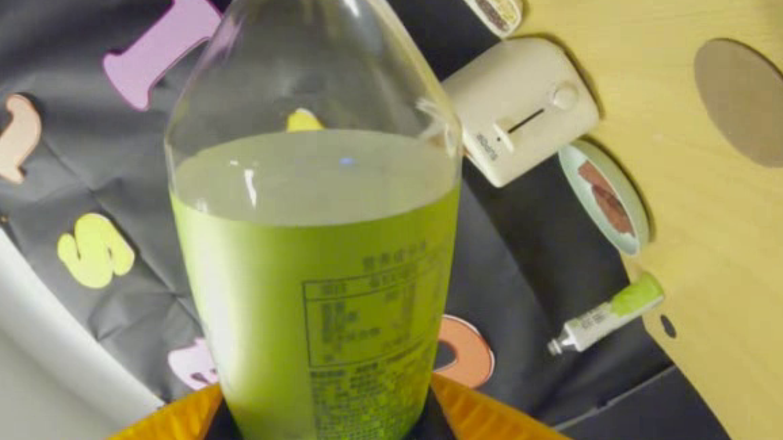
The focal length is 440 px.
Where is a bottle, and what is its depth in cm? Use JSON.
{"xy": [313, 132], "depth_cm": 7.5}
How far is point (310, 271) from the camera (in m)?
0.077
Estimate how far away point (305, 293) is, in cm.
7.9
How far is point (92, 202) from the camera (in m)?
0.932
